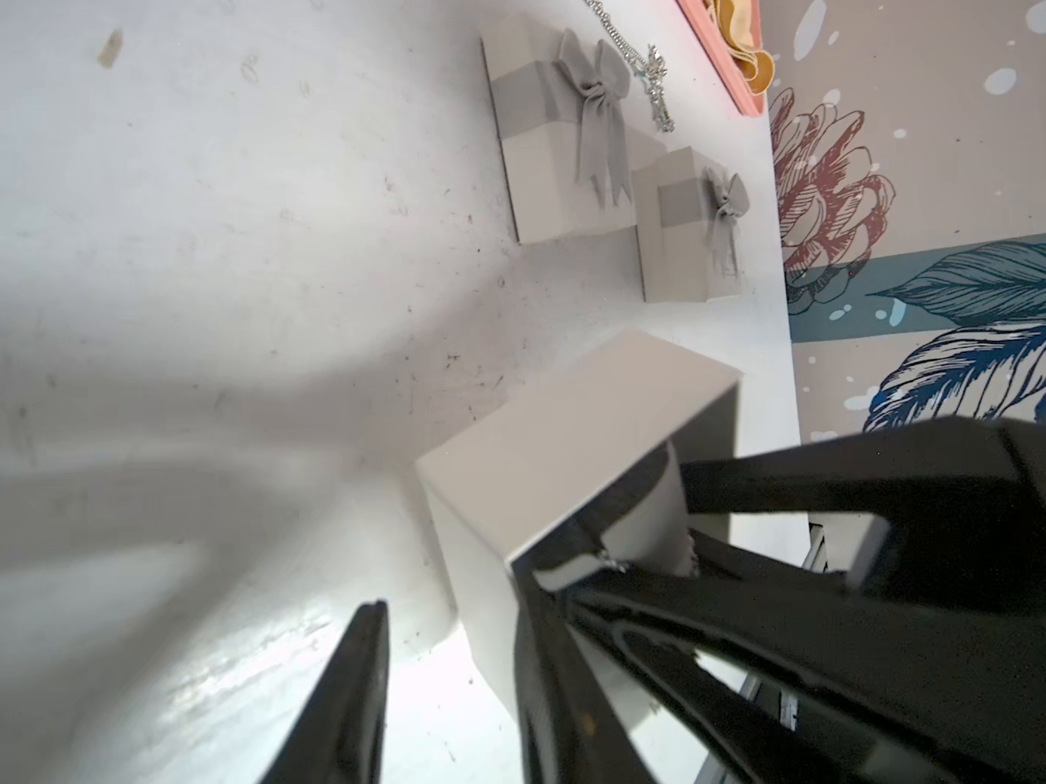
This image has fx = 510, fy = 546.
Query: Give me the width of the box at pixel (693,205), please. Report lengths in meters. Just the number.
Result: 0.056
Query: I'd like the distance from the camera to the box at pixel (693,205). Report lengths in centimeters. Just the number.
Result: 25.8
